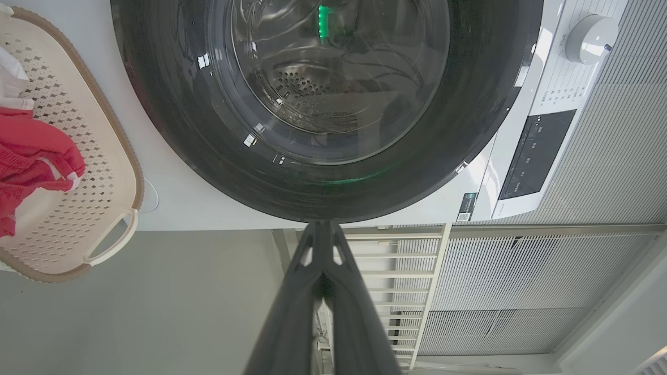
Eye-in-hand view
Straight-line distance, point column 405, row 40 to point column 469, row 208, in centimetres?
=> ~26.3 cm
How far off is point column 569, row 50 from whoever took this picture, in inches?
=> Looks like 13.0 in.
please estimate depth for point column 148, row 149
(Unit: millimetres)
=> Its depth is about 428 mm.
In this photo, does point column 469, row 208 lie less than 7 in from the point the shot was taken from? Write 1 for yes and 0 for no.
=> 0
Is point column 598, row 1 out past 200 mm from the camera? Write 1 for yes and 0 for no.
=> 1
